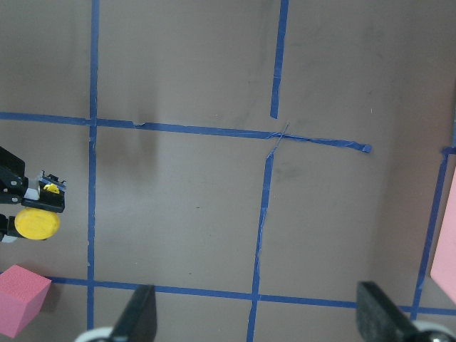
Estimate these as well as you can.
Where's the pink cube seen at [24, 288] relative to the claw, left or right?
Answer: left
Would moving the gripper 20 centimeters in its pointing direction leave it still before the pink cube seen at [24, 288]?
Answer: yes
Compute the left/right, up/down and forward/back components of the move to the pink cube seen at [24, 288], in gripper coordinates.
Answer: left: 29.5 centimeters, down: 13.2 centimeters, forward: 27.6 centimeters
